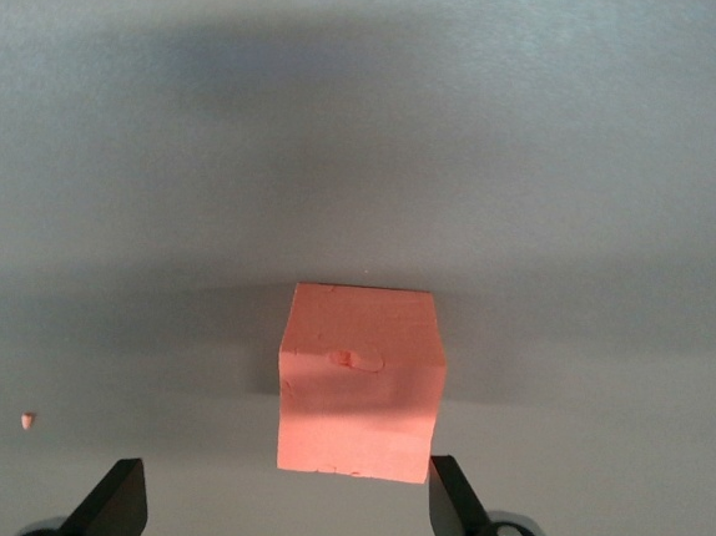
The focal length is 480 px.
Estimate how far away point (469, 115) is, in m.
0.191
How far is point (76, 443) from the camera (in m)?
0.312
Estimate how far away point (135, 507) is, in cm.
14.1
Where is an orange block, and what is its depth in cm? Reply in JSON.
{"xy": [362, 368], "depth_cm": 18.2}
